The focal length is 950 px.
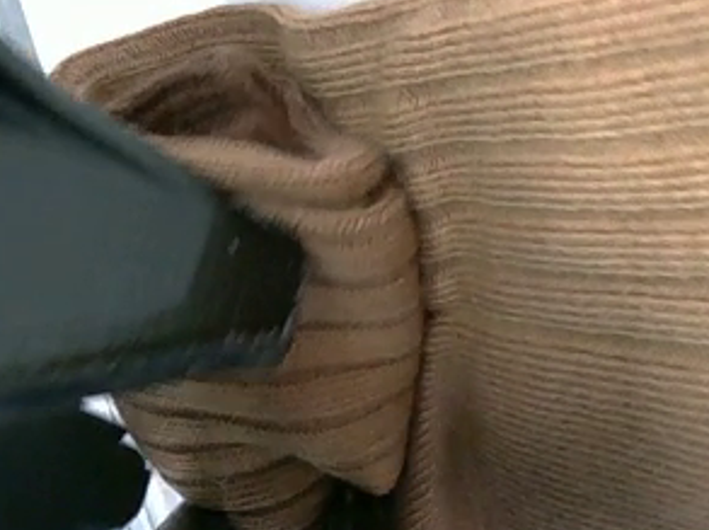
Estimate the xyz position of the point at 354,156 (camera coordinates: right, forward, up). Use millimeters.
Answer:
(0, 105, 12)

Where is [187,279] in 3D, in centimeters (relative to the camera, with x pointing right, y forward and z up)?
(-1.4, 8.2, -0.1)

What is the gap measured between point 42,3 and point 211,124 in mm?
91

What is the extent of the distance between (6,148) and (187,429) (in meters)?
0.05

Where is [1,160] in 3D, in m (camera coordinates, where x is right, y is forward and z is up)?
(-0.029, 0.077, 0.008)

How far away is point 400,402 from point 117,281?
0.05 metres

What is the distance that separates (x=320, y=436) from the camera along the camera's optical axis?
0.376 ft

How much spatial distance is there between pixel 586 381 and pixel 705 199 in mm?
24

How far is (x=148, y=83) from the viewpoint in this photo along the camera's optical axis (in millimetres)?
114

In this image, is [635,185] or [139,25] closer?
[635,185]

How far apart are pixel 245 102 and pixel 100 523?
0.06m

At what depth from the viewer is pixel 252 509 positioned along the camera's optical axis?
120 mm

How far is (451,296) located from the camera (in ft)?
0.36

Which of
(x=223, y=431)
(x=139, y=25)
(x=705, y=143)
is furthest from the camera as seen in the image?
(x=139, y=25)

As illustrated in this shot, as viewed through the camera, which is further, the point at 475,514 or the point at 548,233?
the point at 475,514

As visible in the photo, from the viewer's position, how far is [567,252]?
3.62 inches

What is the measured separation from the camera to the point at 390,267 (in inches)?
4.21

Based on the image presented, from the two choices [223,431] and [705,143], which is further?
[223,431]

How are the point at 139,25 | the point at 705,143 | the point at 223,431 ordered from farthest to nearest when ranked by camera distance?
the point at 139,25 > the point at 223,431 > the point at 705,143

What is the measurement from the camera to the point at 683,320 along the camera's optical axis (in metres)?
0.09

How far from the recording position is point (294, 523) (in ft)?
0.40

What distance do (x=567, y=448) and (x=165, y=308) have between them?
49 millimetres

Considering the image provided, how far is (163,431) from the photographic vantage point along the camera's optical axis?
0.12m
